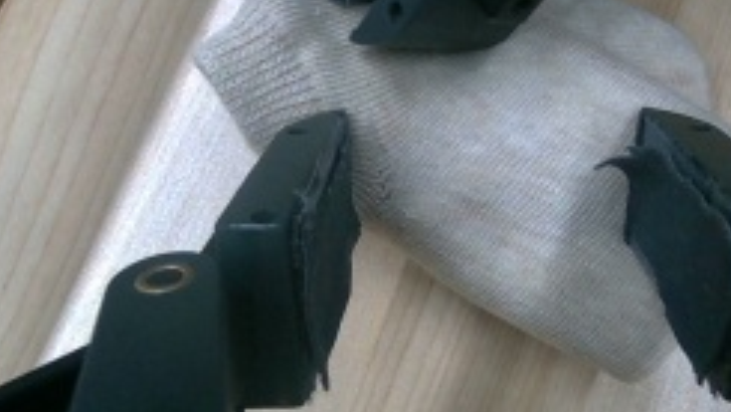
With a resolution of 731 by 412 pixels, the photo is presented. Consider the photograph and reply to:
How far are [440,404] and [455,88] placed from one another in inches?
2.34

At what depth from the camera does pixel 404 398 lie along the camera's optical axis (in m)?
0.12

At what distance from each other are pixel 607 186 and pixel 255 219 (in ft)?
0.17

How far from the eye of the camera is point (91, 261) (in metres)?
0.14

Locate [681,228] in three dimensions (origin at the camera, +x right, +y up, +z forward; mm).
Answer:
(40, -3, 78)

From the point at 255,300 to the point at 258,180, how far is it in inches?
0.59

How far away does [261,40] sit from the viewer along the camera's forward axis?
3.91 inches

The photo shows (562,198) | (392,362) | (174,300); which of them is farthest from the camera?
(392,362)

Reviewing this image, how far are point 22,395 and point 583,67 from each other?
8.2cm

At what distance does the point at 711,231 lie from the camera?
0.07m

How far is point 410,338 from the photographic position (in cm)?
12.5

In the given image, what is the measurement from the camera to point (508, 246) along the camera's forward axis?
0.10m

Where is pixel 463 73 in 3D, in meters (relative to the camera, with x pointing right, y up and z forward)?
(0.016, 0.022, 0.103)

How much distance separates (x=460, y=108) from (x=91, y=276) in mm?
83

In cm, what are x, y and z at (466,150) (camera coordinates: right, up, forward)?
(1.6, 0.9, 10.1)

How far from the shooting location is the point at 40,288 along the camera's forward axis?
138 millimetres

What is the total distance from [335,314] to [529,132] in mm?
40

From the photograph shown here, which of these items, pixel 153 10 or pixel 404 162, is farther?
pixel 153 10

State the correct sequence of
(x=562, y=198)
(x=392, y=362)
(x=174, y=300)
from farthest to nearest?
(x=392, y=362), (x=562, y=198), (x=174, y=300)

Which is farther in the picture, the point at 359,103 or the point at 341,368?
the point at 341,368

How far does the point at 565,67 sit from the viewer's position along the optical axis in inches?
3.73

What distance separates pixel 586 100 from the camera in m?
0.09

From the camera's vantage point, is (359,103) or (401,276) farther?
(401,276)
